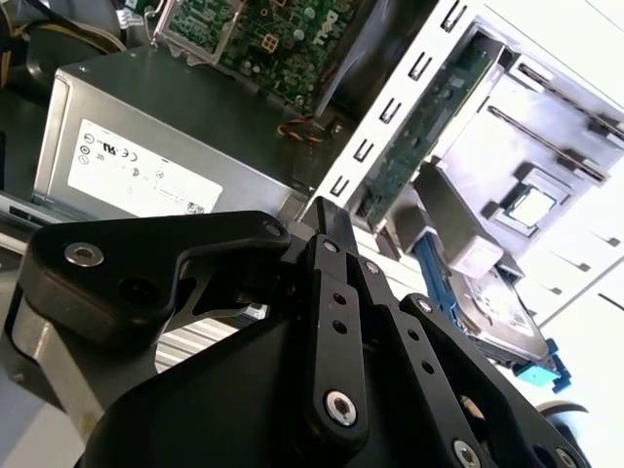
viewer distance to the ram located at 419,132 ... 30.1 centimetres.
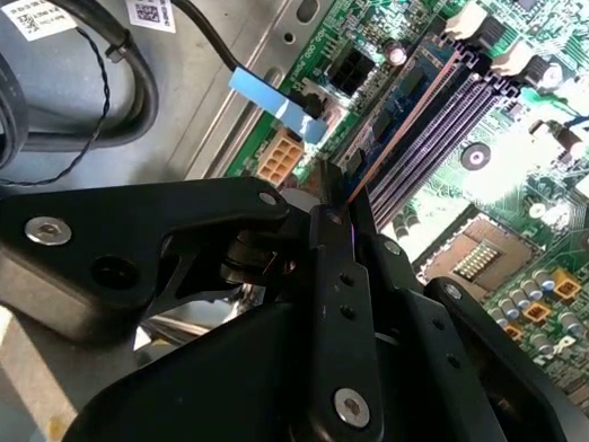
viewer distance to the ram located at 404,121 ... 13.4 centimetres.
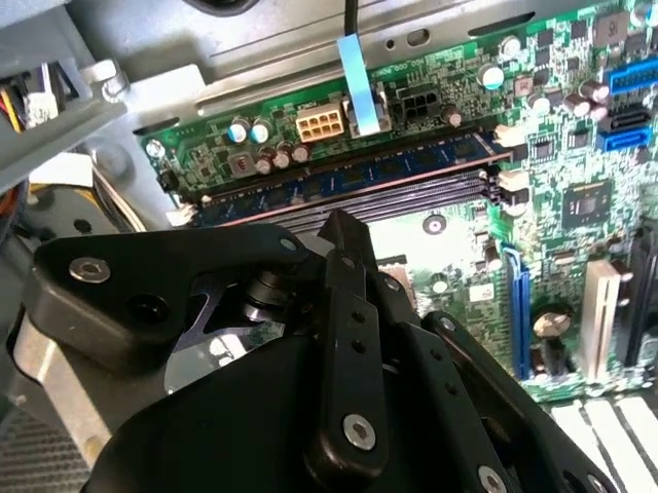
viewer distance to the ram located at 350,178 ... 16.8 centimetres.
